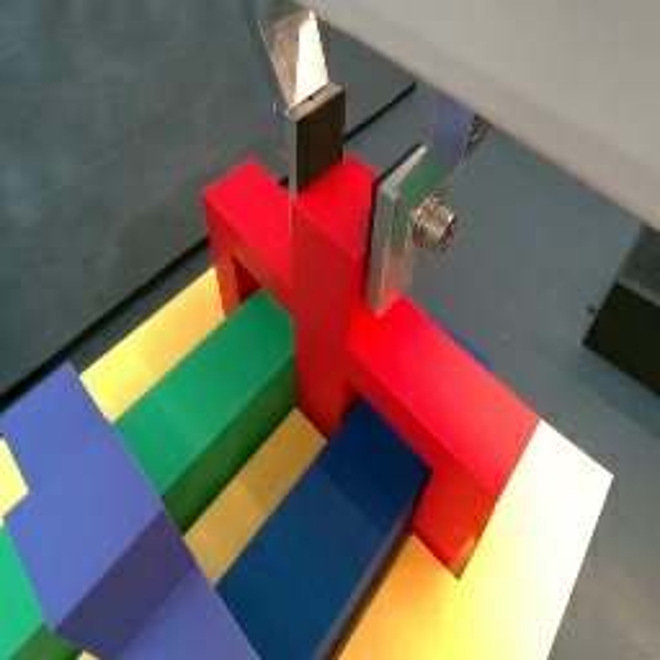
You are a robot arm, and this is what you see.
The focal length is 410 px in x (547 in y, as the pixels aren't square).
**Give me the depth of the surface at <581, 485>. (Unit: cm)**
18.4 cm.

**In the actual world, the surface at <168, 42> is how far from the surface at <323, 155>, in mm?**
277 mm.

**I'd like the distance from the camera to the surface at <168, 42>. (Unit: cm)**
33.7 cm.

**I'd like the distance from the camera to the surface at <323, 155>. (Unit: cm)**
13.5 cm.

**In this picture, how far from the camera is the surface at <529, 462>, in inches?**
7.5 in.

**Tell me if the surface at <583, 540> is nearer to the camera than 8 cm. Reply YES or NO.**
NO.

